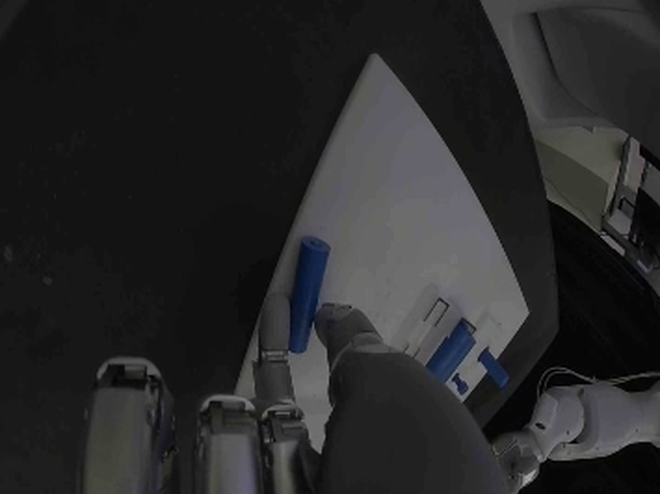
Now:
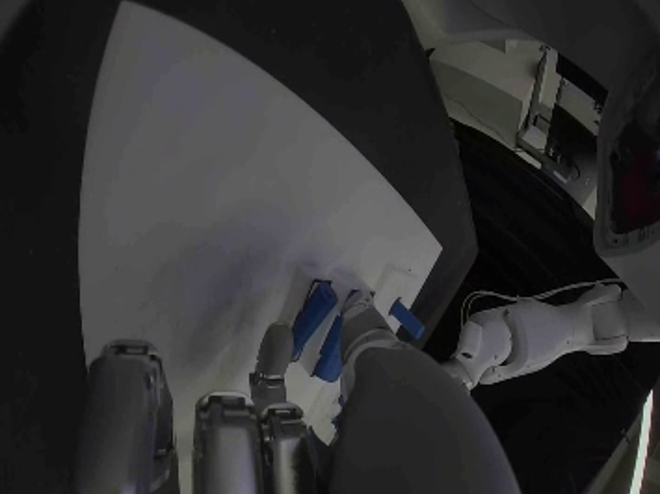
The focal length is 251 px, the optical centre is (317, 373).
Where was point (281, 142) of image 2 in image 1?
[433, 180]
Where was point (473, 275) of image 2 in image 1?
[554, 353]
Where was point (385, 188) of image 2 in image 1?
[493, 240]
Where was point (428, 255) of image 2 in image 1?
[516, 314]
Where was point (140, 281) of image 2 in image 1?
[326, 240]
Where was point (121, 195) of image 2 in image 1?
[334, 172]
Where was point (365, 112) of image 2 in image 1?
[486, 174]
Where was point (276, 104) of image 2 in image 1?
[434, 153]
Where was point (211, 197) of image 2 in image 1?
[385, 202]
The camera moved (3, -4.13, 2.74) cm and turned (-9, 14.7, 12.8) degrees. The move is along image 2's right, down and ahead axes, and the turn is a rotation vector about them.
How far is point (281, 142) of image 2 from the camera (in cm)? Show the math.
Same point in image 1: (433, 180)
Lens distortion: too large to triangulate
Depth by eye ≈ 9.3 cm
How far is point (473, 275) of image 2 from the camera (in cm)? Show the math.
Same point in image 1: (554, 353)
Lens distortion: too large to triangulate
Depth by eye ≈ 112.6 cm
